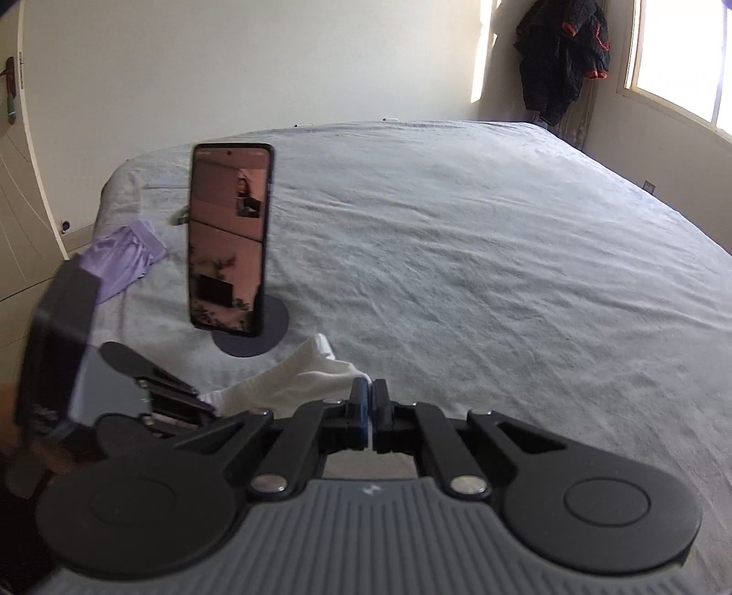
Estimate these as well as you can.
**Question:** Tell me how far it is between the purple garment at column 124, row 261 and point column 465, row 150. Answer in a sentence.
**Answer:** The estimated distance from point column 465, row 150 to the purple garment at column 124, row 261 is 909 mm.

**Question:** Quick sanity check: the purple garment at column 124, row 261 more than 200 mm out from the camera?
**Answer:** Yes

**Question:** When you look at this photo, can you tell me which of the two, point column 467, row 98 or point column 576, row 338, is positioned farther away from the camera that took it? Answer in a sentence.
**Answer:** In terms of distance to the camera, between point column 467, row 98 and point column 576, row 338 the larger belongs to point column 467, row 98.

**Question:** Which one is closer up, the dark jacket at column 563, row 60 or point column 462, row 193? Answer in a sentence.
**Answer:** Looking at the dark jacket at column 563, row 60 and point column 462, row 193, the camera sits closer to point column 462, row 193.

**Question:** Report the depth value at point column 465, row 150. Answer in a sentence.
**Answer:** The distance between the lens and point column 465, row 150 is 907 mm.

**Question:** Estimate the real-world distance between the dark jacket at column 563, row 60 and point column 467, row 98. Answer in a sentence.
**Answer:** The estimated distance from point column 467, row 98 to the dark jacket at column 563, row 60 is 738 mm.

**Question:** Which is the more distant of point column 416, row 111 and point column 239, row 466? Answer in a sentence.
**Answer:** Comparing how far point column 416, row 111 and point column 239, row 466 are from the camera, the farther is point column 416, row 111.

